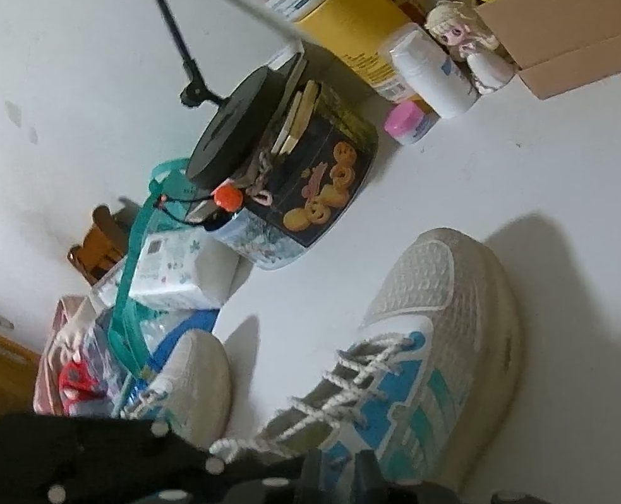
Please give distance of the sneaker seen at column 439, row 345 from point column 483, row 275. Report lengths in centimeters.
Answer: ~6.1 cm.
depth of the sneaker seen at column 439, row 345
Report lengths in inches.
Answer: ~8.3 in.
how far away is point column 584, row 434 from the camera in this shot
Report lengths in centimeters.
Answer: ~18.6 cm.
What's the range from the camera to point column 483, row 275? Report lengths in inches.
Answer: ~9.9 in.
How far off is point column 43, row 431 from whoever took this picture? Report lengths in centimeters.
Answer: ~15.8 cm.
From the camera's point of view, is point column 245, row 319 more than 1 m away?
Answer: No.
